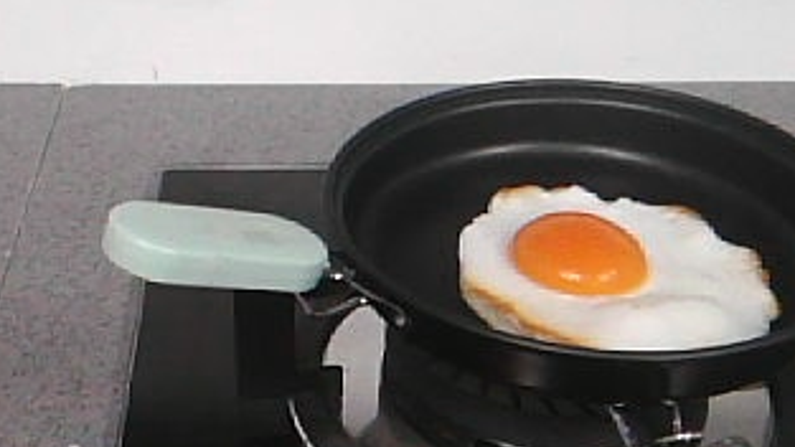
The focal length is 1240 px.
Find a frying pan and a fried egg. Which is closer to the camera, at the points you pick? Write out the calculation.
Frying pan: pixel (405, 184), depth ≈ 43.7 cm
Fried egg: pixel (565, 265), depth ≈ 37.8 cm
Depths: 37.8 < 43.7
Closer to the camera: fried egg
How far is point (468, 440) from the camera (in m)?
0.40
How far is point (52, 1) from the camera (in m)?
0.65
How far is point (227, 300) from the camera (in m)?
0.50
